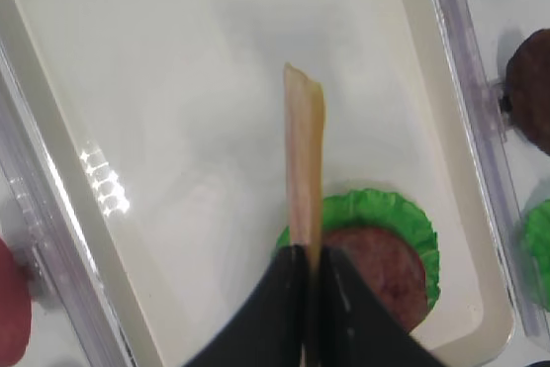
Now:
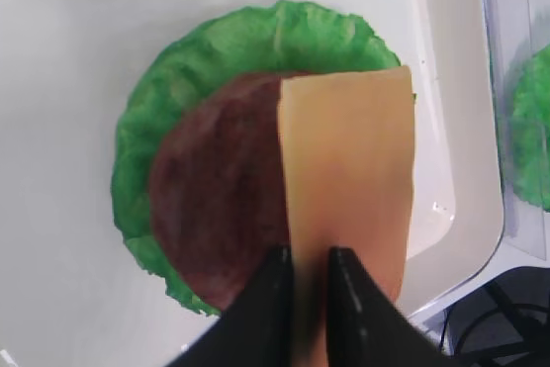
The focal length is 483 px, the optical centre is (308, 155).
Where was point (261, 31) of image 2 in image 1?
[341, 206]
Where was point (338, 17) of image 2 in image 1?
[384, 194]
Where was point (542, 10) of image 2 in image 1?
[545, 177]
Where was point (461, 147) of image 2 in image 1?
[482, 268]
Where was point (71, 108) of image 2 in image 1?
[249, 239]
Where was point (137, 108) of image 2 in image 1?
[280, 243]
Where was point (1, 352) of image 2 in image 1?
hidden
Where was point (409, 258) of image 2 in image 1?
[449, 342]
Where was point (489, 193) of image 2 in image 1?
[502, 301]
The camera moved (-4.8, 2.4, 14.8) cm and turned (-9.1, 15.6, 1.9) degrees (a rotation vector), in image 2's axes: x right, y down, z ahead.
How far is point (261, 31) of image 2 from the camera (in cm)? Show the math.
Match in image 1: (341, 206)
Lens distortion: small
With the camera's turn undone = (341, 206) rotated by (9.1, -15.6, -1.9) degrees = (208, 130)
Parallax in y = 130 − 31 = 99 px
Pixels from centre = 130 − 155 = -25 px
Depth = (focal length × move down − pixels from centre × move ahead) ÷ parallax = (483 × 2.4 − (-25) × 14.8) ÷ 99 = (1159.2 − (-370)) ÷ 99 = 1529.2 ÷ 99 = 15.4 cm
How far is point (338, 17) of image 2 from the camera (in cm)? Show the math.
Match in image 1: (384, 194)
Lens distortion: small
With the camera's turn undone = (384, 194) rotated by (9.1, -15.6, -1.9) degrees = (251, 116)
Parallax in y = 116 − 17 = 99 px
Pixels from centre = 116 − 155 = -39 px
Depth = (focal length × move down − pixels from centre × move ahead) ÷ parallax = (483 × 2.4 − (-39) × 14.8) ÷ 99 = (1159.2 − (-577.2)) ÷ 99 = 1736.4 ÷ 99 = 17.5 cm
